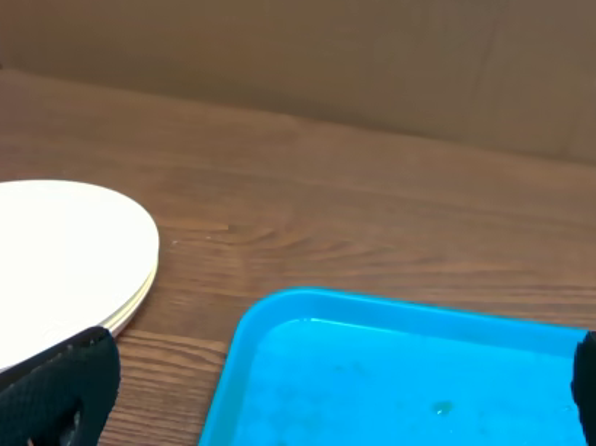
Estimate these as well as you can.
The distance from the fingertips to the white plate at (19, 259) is 306 millimeters.
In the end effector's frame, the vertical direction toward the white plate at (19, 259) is down.
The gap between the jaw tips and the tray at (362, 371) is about 206 millimeters.
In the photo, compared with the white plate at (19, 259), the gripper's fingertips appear lower.
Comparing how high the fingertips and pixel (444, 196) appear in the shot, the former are lower.
